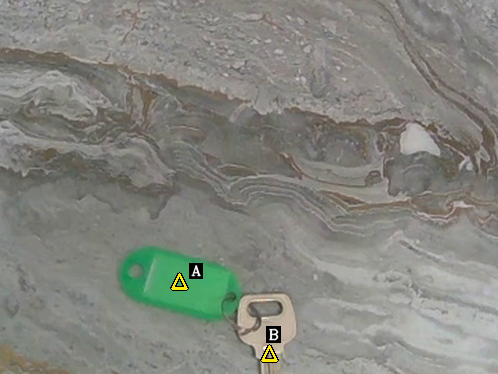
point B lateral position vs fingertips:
right: 0.5 cm
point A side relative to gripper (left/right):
left
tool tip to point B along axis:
9.1 cm
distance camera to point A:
21.6 cm
